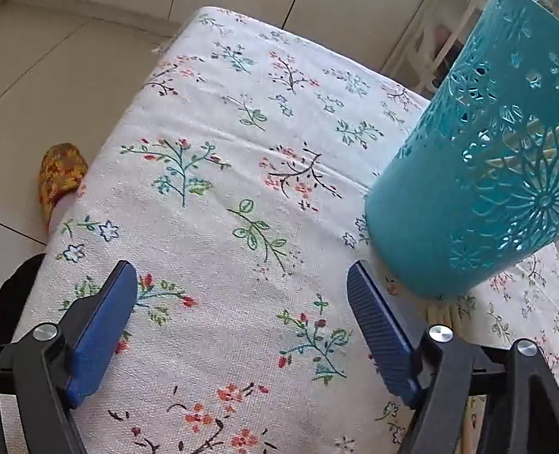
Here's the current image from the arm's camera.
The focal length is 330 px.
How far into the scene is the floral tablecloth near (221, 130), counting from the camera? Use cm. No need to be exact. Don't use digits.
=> Nineteen centimetres.
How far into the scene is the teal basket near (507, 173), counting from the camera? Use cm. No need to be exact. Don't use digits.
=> Twelve centimetres.
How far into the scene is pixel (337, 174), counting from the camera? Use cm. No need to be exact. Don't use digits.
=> Twenty-two centimetres.
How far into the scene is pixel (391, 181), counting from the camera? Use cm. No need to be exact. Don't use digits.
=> Nineteen centimetres.
